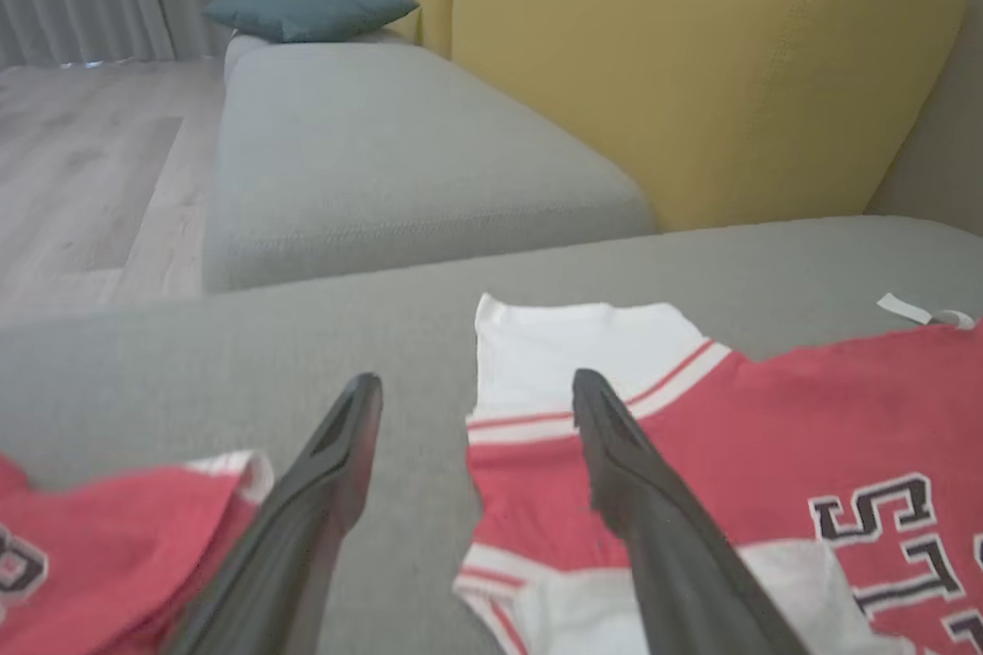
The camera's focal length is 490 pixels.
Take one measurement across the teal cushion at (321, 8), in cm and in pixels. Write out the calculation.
Actual size ≈ 65.6 cm
Endpoints: (204, 11), (419, 6)
Apparent size = sqrt((419 - 204)^2 + (11 - 6)^2) = 215 px
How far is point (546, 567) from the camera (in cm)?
18.9
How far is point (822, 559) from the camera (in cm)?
18.1
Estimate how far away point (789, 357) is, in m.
0.279
